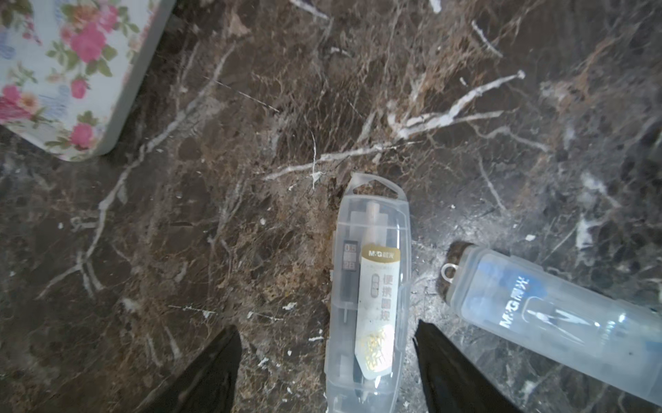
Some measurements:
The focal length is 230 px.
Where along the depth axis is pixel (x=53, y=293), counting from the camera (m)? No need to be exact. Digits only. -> 0.17
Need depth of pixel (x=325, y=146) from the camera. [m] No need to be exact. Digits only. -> 0.15
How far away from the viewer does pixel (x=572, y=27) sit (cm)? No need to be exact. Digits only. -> 14
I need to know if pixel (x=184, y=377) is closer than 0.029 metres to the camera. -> no
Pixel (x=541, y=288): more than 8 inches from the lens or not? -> no
